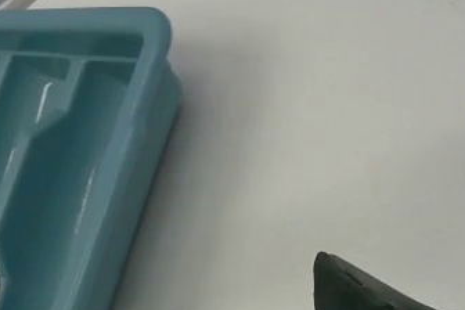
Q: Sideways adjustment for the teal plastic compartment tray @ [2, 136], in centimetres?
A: That's 16.5 centimetres to the left.
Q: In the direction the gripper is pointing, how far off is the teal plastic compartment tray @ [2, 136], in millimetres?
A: 322 millimetres more.
